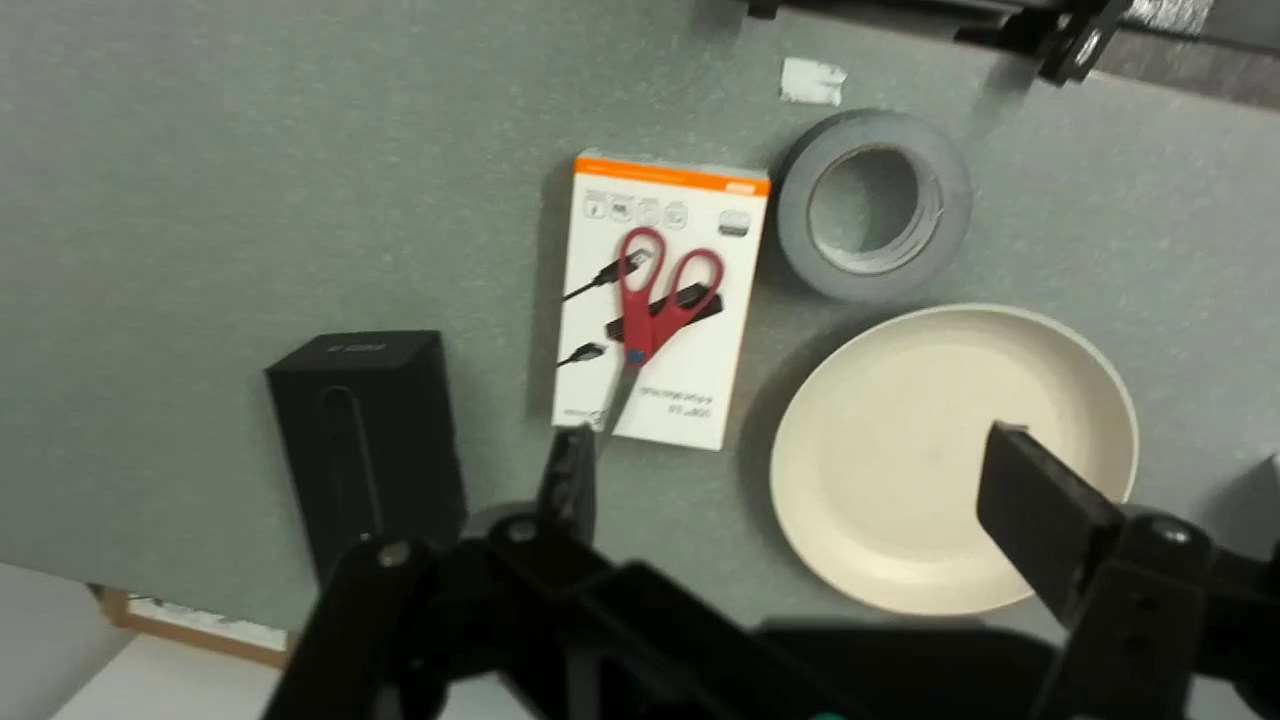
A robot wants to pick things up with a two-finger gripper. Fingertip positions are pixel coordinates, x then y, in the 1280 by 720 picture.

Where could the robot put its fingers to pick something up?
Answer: [[786, 277], [836, 231]]

